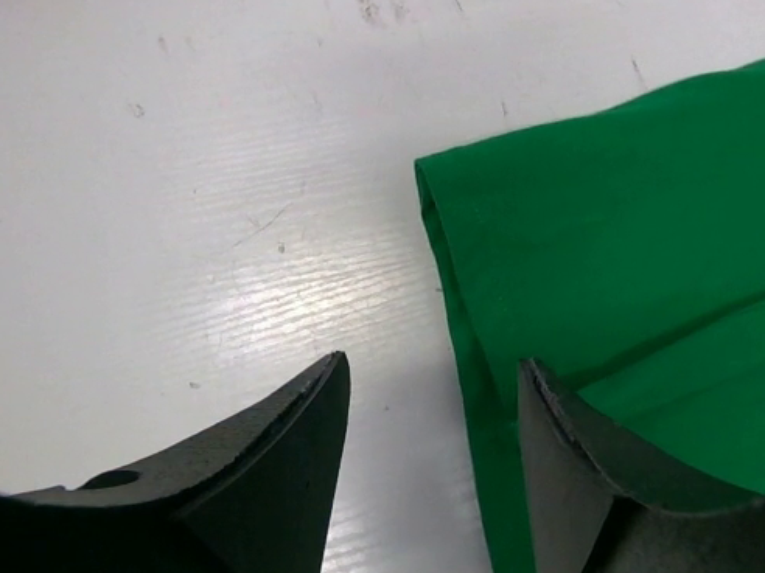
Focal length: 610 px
Which way to the green cloth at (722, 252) from the tool tip, left or right? Answer: right
Distance of the green cloth from the lens? Report lengths in millimeters. Just the number. Answer: 259
